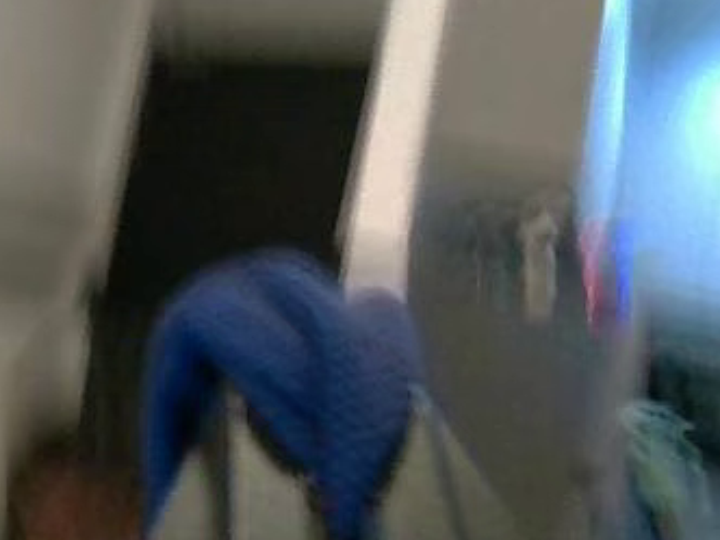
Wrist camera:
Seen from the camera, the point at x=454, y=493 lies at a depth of 8.1 cm.
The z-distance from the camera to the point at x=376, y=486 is 7.9 cm.
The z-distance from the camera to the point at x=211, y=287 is 9.6 cm.
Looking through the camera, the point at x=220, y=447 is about 7.9 cm away.
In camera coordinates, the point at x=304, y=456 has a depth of 8.1 cm.
